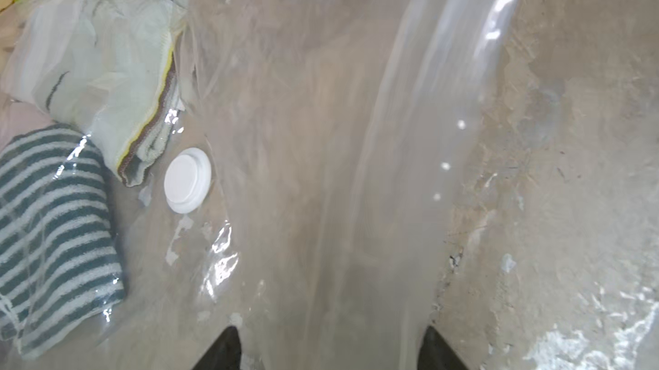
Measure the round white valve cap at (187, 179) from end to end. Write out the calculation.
Real size: about 5.4 cm
Endpoints: (187, 149), (187, 213)
Size in pixels = 213 - 149 = 64 px
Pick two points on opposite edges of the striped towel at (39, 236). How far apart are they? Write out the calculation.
Real size: about 19.5 cm
Endpoints: (21, 134), (58, 342)
Size in pixels = sqrt((58 - 21)^2 + (342 - 134)^2) = 211 px
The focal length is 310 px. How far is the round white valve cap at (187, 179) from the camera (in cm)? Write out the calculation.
Depth = focal length * real size / size in pixels = 310 * 5.4 / 64 = 26.2 cm
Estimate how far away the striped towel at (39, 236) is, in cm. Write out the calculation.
Depth = focal length * real size / size in pixels = 310 * 19.5 / 211 = 28.6 cm
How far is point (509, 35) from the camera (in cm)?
17.4
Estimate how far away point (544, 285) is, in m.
0.15
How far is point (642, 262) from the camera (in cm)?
13.4
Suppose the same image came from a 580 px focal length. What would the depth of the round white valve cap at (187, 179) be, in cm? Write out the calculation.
Depth = focal length * real size / size in pixels = 580 * 5.4 / 64 = 48.9 cm
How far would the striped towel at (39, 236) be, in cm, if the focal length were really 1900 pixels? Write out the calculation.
Depth = focal length * real size / size in pixels = 1900 * 19.5 / 211 = 175.6 cm
